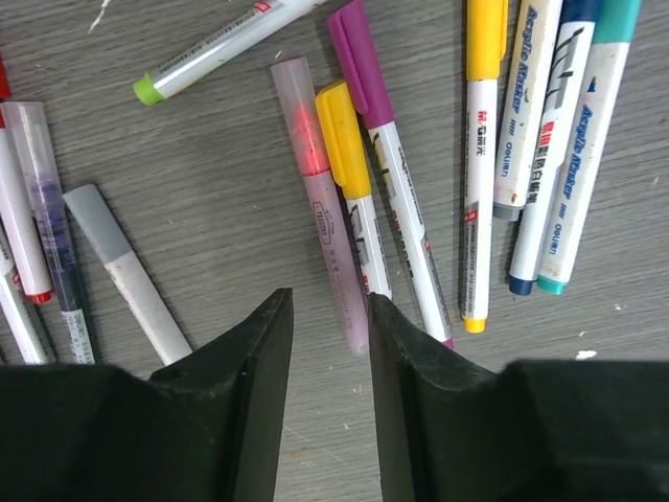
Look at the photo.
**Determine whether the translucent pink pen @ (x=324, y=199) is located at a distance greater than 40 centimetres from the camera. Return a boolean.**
False

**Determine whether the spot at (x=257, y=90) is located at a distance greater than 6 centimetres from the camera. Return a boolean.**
True

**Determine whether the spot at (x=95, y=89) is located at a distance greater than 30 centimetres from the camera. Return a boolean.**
False

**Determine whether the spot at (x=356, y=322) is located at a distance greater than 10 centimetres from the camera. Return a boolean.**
True

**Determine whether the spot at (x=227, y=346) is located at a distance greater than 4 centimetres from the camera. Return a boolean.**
True

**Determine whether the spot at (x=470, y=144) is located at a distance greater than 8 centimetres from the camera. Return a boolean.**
True

